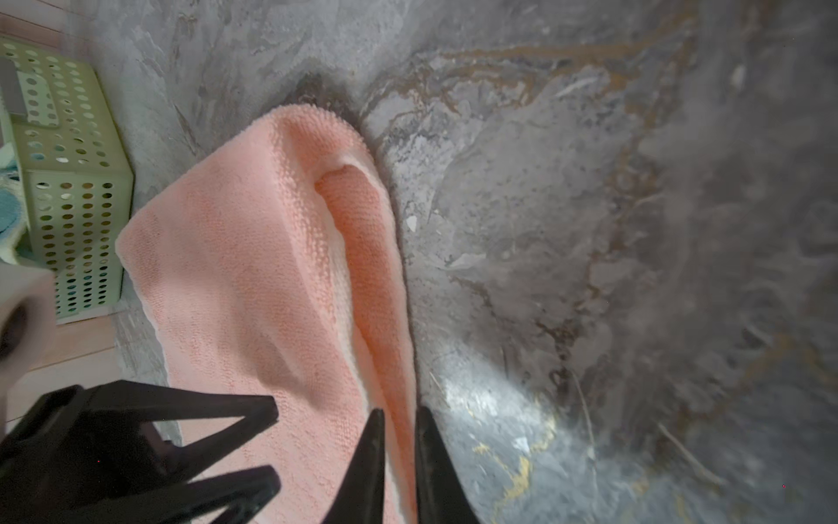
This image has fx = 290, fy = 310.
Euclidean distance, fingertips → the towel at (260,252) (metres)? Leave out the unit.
0.129

